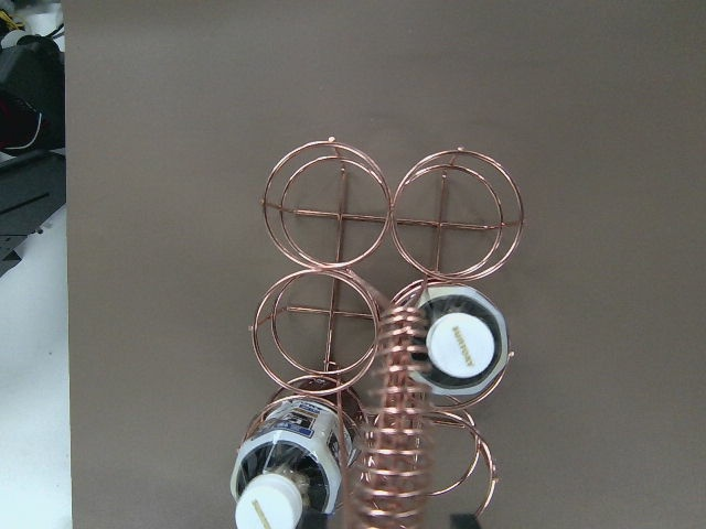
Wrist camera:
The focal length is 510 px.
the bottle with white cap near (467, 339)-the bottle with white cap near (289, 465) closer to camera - The bottle with white cap near (467, 339)
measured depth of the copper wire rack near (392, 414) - 11 inches
